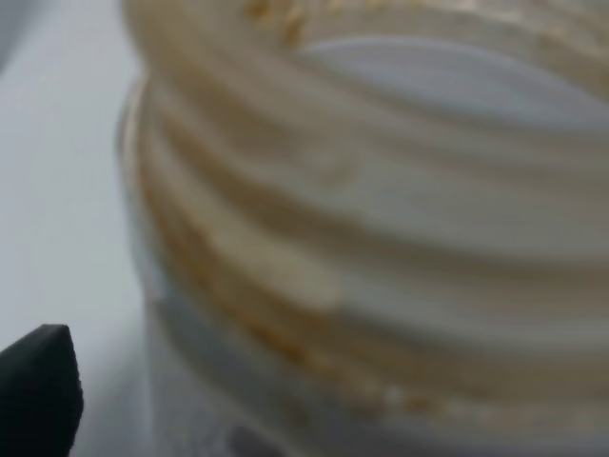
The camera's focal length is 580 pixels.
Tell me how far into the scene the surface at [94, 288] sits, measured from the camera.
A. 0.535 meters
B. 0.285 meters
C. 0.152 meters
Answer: C. 0.152 meters
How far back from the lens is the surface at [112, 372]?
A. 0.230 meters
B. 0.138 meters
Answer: B. 0.138 meters
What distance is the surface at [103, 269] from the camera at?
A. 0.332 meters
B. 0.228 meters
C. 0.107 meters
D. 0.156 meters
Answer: D. 0.156 meters
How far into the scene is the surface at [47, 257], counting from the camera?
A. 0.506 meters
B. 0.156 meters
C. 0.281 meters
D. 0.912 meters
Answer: B. 0.156 meters
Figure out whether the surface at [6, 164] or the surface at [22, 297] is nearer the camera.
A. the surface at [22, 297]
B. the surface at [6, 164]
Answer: A. the surface at [22, 297]
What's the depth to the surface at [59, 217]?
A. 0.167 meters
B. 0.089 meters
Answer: A. 0.167 meters
